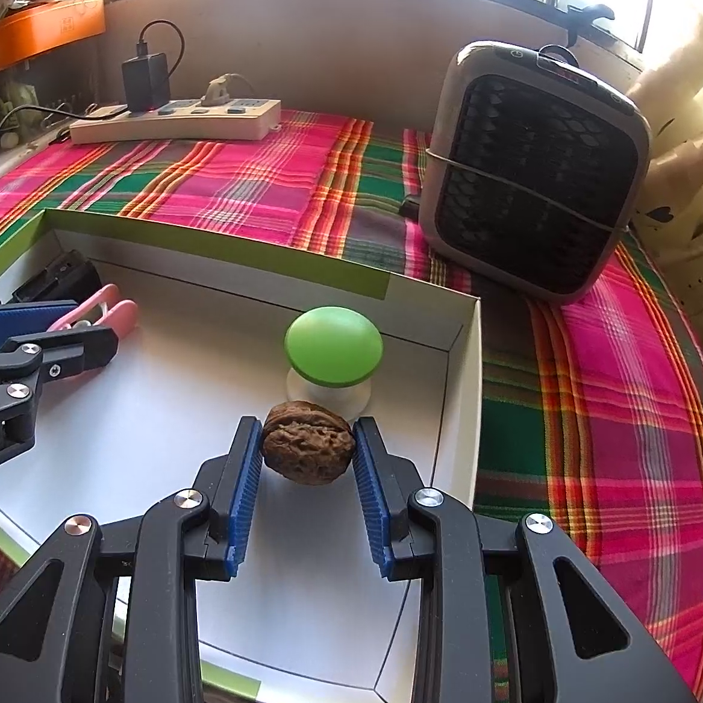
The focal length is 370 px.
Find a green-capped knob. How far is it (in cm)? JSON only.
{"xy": [334, 347], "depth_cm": 12.1}
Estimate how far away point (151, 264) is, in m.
0.180
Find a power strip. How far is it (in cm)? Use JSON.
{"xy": [240, 119], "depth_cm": 30.6}
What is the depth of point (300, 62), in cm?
39.5
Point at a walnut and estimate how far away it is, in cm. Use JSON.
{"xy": [307, 443], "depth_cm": 10.6}
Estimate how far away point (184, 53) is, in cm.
41.2
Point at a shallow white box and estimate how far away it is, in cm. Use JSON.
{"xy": [307, 631], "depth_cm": 8.8}
